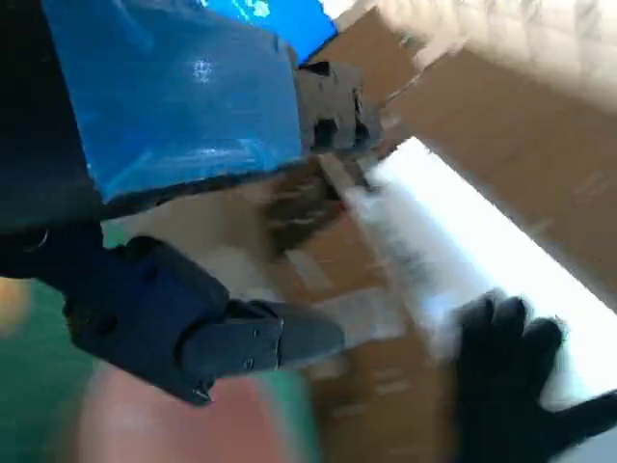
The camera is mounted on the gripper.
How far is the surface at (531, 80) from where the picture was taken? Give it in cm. In camera coordinates, the surface at (531, 80) has a depth of 260.1 centimetres.
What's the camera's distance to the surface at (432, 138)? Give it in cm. The range from the camera to the surface at (432, 138) is 287.0 centimetres.
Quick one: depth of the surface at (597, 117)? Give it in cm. From the viewpoint of this photo, the surface at (597, 117) is 212.0 centimetres away.
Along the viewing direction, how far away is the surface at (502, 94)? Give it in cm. From the lens, the surface at (502, 94) is about 269.3 centimetres away.
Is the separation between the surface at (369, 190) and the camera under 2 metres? no
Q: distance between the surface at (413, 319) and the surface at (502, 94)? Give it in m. The straight-line distance between the surface at (413, 319) and the surface at (502, 94) is 1.800 metres.
